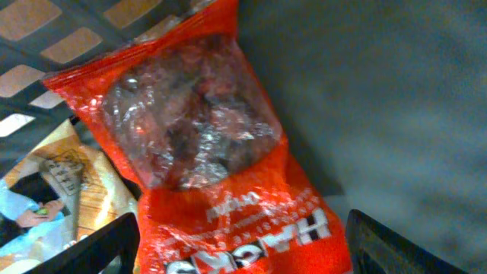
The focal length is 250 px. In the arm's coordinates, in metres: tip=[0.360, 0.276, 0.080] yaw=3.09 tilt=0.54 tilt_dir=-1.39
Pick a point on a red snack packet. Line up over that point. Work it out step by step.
Red snack packet: pixel (251, 223)
Spot straight below the gripper: (249, 210)
Gap right in the image ≈ 0.001 m
Gap up in the image ≈ -0.007 m
Image right, in the arm's axes = (cos(yaw), sin(yaw)) = (cos(3.09), sin(3.09)) = (-0.999, 0.052)
Image up, in the arm's axes = (-sin(yaw), cos(yaw)) = (-0.052, -0.999)
Move = gap right × image right + gap up × image up = 0.001 × (-0.999, 0.052) + (-0.007) × (-0.052, -0.999) = (-0.001, 0.007) m
Target = tip + move = (0.360, 0.276) + (-0.001, 0.007) = (0.359, 0.283) m
Length of the move = √((-0.001)² + 0.007²) = 0.007 m
Lined up already (within 0.02 m)? 0.007 < 0.02, so yes
